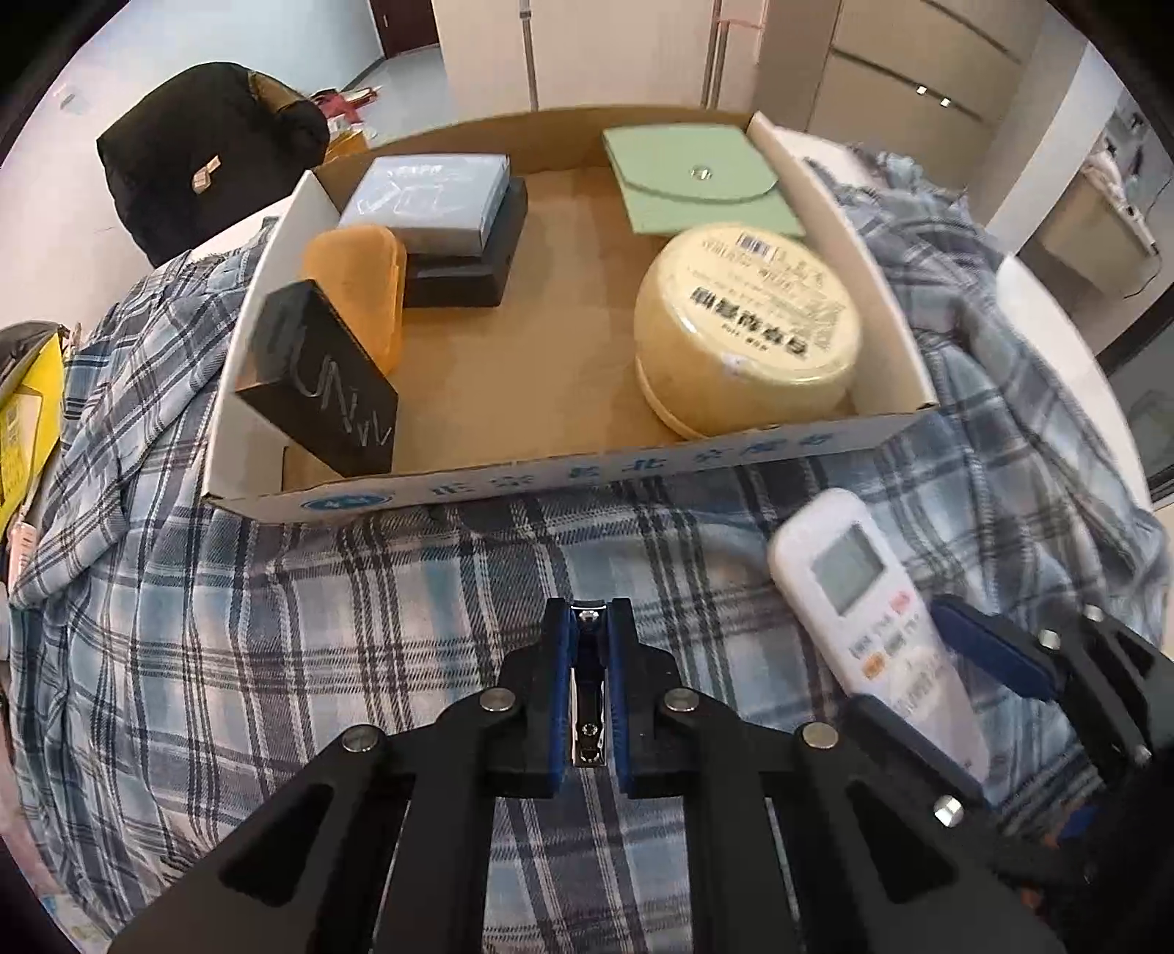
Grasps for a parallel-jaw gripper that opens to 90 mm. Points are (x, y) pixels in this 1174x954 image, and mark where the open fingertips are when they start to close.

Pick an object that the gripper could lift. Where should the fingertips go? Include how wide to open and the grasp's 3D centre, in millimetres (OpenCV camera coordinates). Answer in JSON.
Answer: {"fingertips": [[255, 437], [373, 408]], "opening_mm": 43, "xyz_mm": [-80, -21, 111]}

